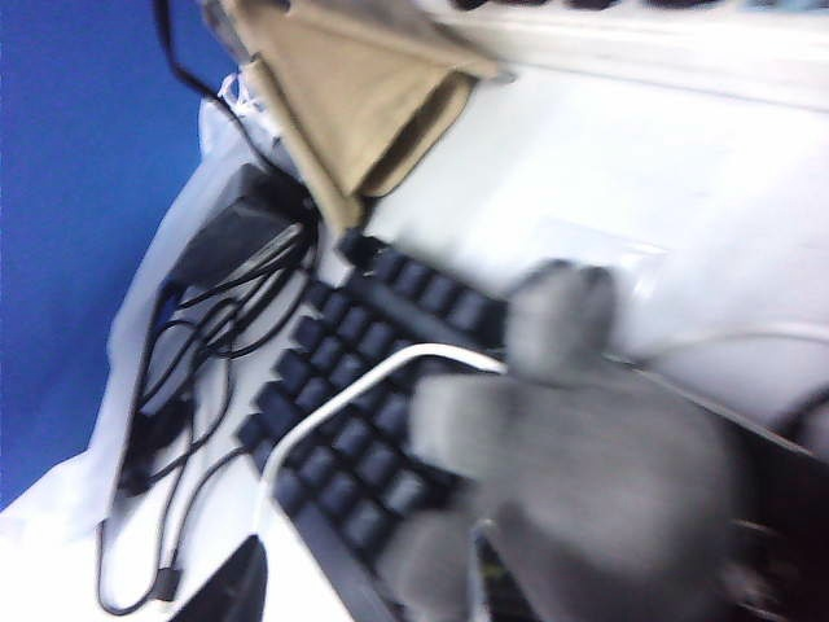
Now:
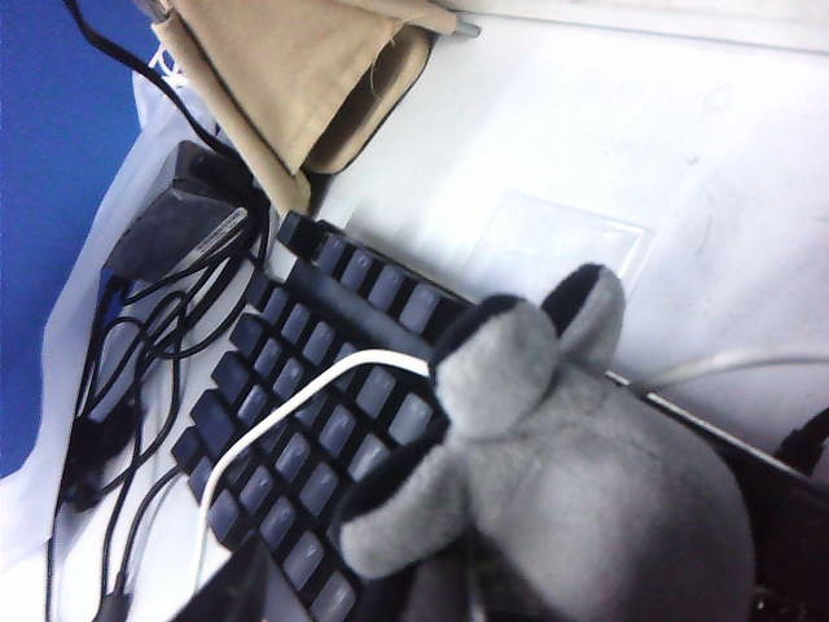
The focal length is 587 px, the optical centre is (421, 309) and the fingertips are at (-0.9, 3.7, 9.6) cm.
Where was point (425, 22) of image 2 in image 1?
[469, 69]
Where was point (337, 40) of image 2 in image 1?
[393, 83]
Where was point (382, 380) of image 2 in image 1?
[434, 369]
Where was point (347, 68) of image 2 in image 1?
[400, 106]
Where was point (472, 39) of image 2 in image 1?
[508, 84]
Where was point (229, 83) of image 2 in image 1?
[299, 117]
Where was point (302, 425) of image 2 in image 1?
[360, 409]
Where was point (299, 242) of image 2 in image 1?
[355, 254]
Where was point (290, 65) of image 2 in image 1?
[352, 102]
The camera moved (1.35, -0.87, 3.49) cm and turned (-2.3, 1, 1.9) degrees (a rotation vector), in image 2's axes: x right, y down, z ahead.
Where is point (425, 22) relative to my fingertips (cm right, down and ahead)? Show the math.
Match in image 1: (469, 69)
Lens distortion: small
Without the rotation = (469, 69) rotated by (2.3, -1, -1.9) degrees = (451, 40)
Shift in x = 451 - 425 = 26 px
Pixels from centre = 451 - 421 = 30 px
Depth = (focal length * move right - pixels from centre * move ahead) / shift = (587 * 1.35 - 30 * 3.49) / 26 = (792.45 - 104.7) / 26 = 687.75 / 26 = 26.5 cm
Right of the camera = (x - centre x) * depth / focal length = (425 - 421) * 26.5 / 587 = 0.2 cm
Down from the camera = (y - centre y) * depth / focal length = (22 - 309) * 26.5 / 587 = -13.0 cm
From the fingertips = (right, down, depth) - fingertips = (0.2, -13.0, 26.5) - (-0.9, 3.7, 9.6) = (1.1, -16.7, 16.9) cm
Between the fingers? no
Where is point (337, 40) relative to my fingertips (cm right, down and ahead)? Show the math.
Match in image 1: (393, 83)
Lens distortion: small
Without the rotation = (393, 83) rotated by (2.3, -1, -1.9) degrees = (374, 56)
Shift in x = 374 - 337 = 37 px
Pixels from centre = 374 - 421 = -47 px
Depth = (focal length * move right - pixels from centre * move ahead) / shift = (587 * 1.35 - (-47) * 3.49) / 37 = (792.45 - (-164.03)) / 37 = 956.48 / 37 = 25.9 cm
Right of the camera = (x - centre x) * depth / focal length = (337 - 421) * 25.9 / 587 = -3.7 cm
Down from the camera = (y - centre y) * depth / focal length = (40 - 309) * 25.9 / 587 = -11.9 cm
From the fingertips = (right, down, depth) - fingertips = (-3.7, -11.9, 25.9) - (-0.9, 3.7, 9.6) = (-2.8, -15.6, 16.3) cm
Between the fingers? no
